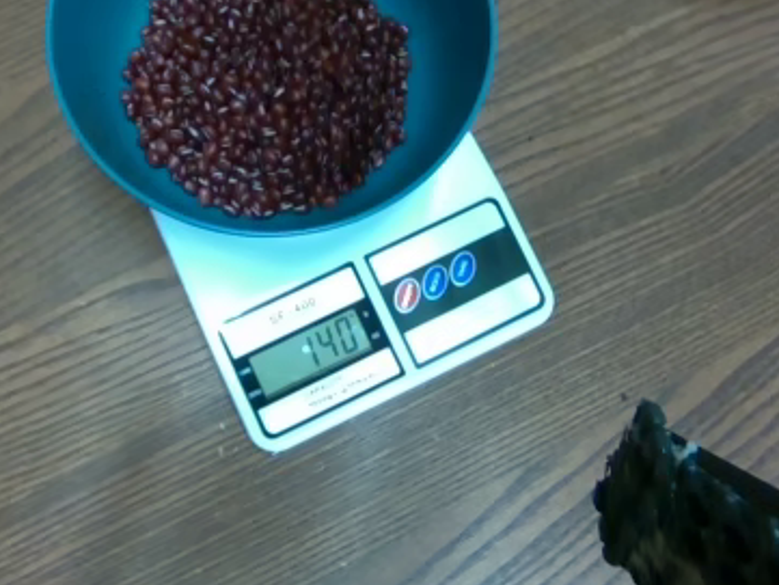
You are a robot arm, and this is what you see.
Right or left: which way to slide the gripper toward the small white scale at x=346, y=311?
right
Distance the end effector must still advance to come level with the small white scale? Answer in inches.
7.7
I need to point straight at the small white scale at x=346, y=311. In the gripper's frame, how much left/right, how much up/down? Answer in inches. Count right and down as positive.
[1.0, 4.3]
